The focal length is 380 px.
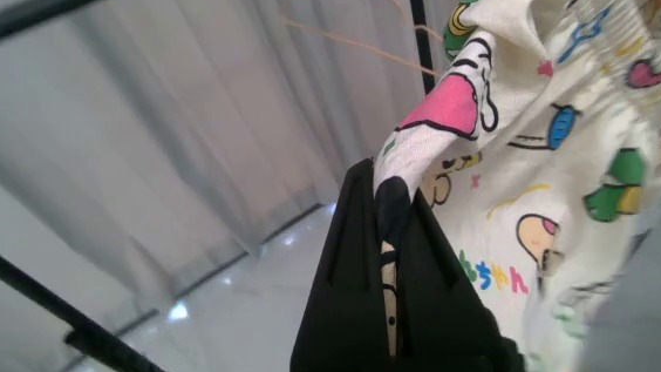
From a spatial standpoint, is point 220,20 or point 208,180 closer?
point 220,20

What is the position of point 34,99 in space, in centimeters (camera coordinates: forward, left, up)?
(82.9, 62.9, 18.5)

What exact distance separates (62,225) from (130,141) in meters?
0.277

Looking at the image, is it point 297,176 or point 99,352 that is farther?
point 297,176

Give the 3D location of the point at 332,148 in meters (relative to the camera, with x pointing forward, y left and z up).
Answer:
(1.358, -0.007, 0.131)

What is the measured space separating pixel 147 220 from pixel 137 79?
0.415 meters

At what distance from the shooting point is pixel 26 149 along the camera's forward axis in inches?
34.28

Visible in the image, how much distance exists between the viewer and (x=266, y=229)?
1.434 m

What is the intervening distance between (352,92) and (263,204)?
0.501 meters

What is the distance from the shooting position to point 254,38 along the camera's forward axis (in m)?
1.009

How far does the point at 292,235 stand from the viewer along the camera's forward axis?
1517 millimetres

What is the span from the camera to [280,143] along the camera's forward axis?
1273 mm

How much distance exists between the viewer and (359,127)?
1.317 metres

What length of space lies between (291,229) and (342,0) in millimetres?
853

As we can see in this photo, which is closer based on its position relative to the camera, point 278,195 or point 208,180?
point 208,180

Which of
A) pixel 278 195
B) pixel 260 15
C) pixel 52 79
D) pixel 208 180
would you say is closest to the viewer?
pixel 52 79

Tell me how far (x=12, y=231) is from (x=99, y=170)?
0.777 ft

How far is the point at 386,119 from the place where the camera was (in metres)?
1.363

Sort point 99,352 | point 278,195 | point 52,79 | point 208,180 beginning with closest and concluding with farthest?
1. point 99,352
2. point 52,79
3. point 208,180
4. point 278,195

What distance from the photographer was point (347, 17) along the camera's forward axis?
1083mm

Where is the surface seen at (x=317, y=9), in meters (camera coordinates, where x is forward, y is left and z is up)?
(1.034, 0.036, 0.475)

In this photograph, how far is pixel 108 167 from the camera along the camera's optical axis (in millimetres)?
985

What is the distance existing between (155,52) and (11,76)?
0.911 ft
